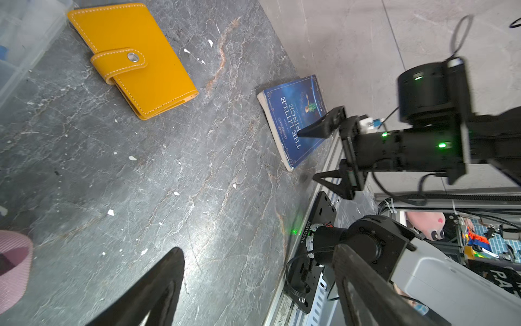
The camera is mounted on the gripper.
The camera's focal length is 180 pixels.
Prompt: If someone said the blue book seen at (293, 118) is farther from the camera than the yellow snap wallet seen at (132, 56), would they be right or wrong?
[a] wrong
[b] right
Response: [b]

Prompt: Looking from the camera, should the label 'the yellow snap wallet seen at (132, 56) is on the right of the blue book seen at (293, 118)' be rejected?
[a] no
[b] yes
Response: [b]

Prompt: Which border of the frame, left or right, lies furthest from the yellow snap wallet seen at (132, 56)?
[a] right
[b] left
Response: [a]

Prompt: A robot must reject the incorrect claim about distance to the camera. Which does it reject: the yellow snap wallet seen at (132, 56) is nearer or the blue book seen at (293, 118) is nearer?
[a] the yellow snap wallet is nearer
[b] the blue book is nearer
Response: [b]

